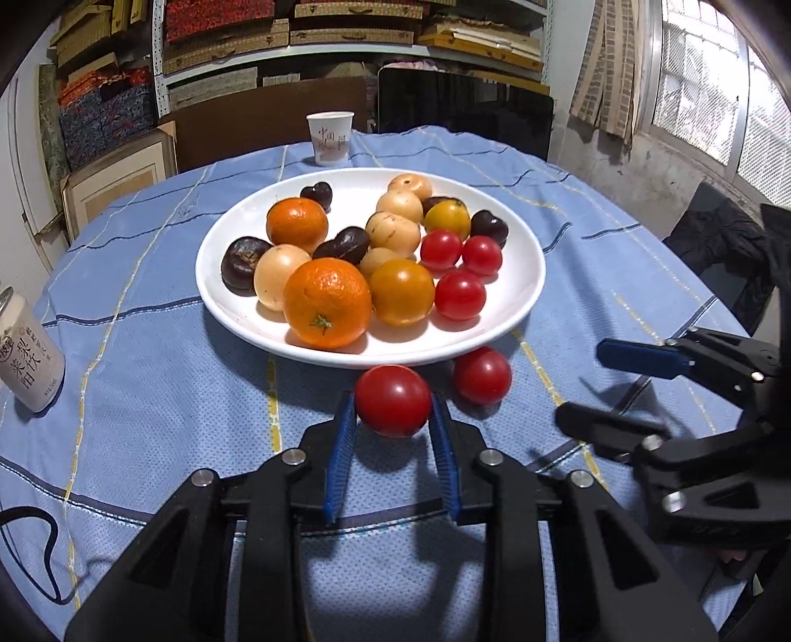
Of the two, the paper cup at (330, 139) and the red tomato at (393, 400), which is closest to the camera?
The red tomato

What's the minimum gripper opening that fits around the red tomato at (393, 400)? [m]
0.029 m

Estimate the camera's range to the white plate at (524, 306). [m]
0.154 m

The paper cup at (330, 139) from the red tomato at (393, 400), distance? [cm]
42.2 cm

